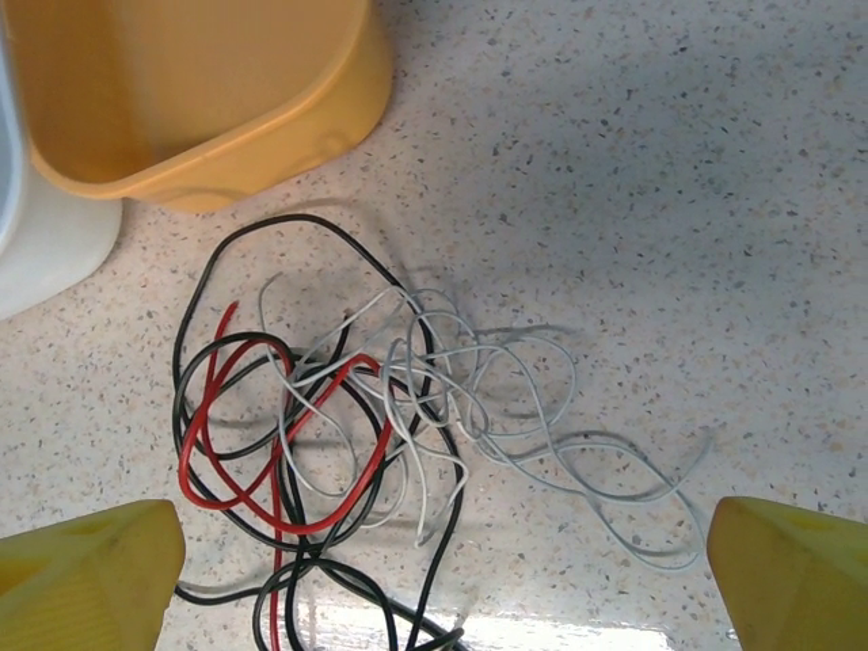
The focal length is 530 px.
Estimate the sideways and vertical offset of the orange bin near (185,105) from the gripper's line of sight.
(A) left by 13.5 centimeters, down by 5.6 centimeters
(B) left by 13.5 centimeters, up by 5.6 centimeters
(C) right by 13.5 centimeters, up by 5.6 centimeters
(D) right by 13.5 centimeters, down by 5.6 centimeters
B
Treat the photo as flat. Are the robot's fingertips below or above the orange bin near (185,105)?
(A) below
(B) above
A
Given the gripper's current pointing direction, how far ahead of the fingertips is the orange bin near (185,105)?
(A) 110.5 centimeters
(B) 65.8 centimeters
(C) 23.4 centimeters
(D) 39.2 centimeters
C
